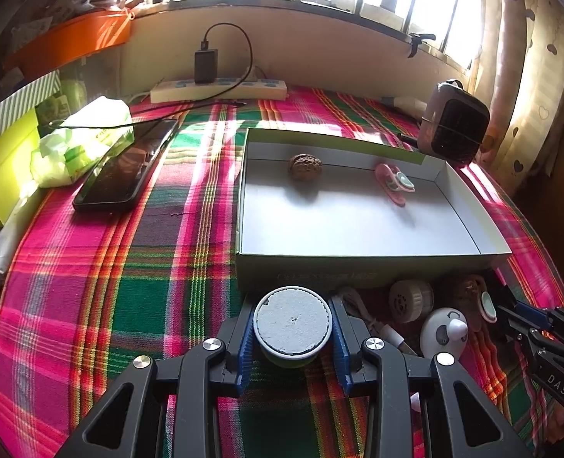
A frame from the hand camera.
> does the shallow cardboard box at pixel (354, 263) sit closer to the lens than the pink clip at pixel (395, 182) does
Yes.
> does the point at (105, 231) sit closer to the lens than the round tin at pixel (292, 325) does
No.
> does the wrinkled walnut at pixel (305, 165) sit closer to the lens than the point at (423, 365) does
No.
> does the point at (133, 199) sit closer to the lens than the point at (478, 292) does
No.
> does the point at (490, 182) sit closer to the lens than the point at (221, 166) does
No.
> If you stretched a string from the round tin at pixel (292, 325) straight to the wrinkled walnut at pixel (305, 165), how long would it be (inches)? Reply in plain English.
They're about 5.6in apart.
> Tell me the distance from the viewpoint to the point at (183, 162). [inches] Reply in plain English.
8.6in or so.
